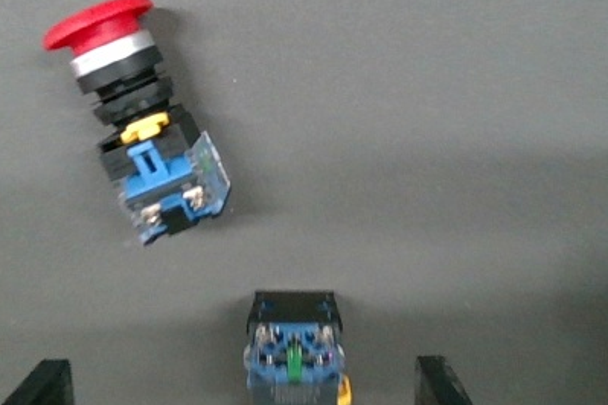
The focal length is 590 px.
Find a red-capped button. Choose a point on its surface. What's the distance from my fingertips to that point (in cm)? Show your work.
Where the fingertips would meet: pixel (246, 397), depth ≈ 16.4 cm
Red-capped button: pixel (107, 22), depth ≈ 18.5 cm
Ahead = object depth − fingertip depth = 18.5 − 16.4 = 2.1 cm
Right of the fingertips ≈ -4.5 cm
Down from the fingertips ≈ -11.0 cm
Distance = √(ahead² + right² + down²) = √(2.1² + (-4.5)² + (-11.0)²) = 12.1 cm
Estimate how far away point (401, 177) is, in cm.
22.6
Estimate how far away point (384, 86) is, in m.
0.218
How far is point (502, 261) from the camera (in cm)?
23.3
